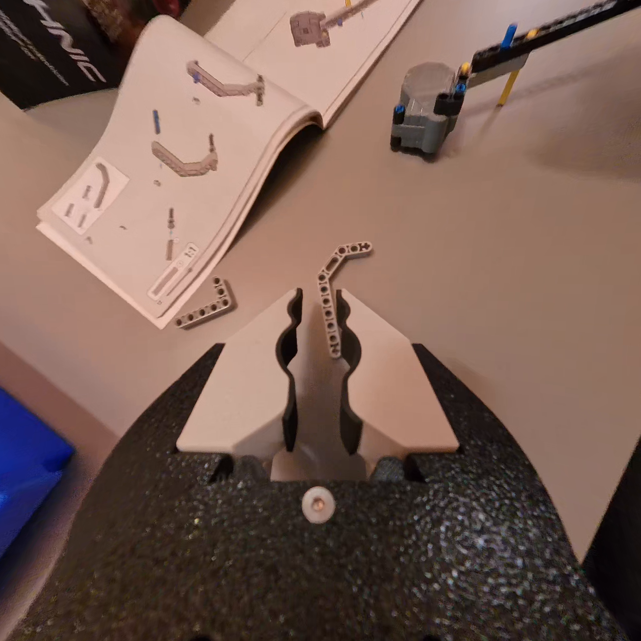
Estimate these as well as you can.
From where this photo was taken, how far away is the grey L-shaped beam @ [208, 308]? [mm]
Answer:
174
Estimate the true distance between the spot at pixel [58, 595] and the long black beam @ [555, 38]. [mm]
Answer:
304
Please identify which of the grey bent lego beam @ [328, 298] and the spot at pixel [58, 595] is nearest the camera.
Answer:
spot at pixel [58, 595]
